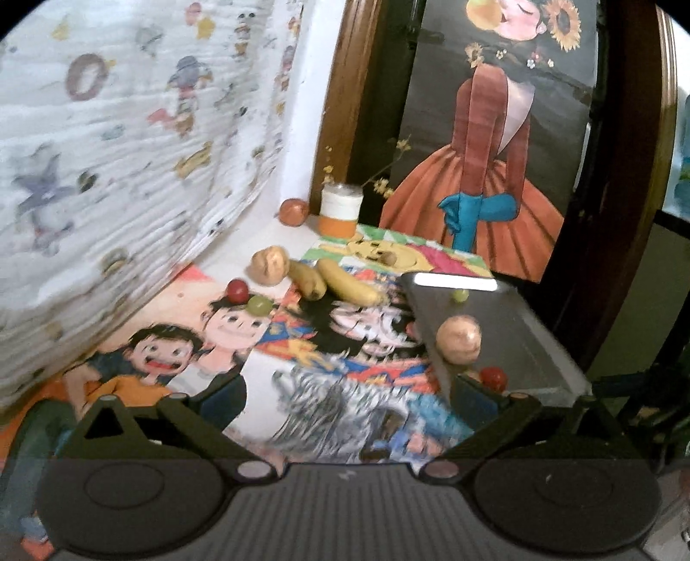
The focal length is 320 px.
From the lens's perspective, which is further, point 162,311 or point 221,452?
point 162,311

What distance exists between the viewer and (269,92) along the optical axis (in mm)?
415

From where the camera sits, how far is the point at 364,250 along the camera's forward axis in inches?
24.46

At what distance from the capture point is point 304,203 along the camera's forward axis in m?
0.67

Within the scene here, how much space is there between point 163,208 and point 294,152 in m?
0.49

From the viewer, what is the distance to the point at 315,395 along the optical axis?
257 mm

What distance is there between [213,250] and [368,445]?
1.233ft

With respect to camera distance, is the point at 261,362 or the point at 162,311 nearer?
the point at 261,362

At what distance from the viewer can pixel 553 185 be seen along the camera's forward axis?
0.82m

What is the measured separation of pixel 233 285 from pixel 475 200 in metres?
0.79

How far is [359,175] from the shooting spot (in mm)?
893

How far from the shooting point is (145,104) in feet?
0.61

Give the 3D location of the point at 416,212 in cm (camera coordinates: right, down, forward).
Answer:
(20.8, -25.6, 92.6)

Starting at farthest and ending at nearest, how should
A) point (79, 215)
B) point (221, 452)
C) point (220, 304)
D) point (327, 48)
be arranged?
point (327, 48) > point (220, 304) > point (79, 215) > point (221, 452)

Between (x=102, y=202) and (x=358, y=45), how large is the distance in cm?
64.3

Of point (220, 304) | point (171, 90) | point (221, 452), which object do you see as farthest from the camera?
point (220, 304)

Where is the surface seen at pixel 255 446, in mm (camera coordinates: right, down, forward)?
(-64, 103, 200)

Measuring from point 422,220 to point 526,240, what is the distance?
35.7cm

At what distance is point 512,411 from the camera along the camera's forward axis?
83 mm

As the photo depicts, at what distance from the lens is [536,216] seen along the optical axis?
873mm

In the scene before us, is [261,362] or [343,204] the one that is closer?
[261,362]

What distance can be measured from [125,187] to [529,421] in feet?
0.96

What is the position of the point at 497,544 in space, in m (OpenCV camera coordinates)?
(0.024, 0.039, 0.035)
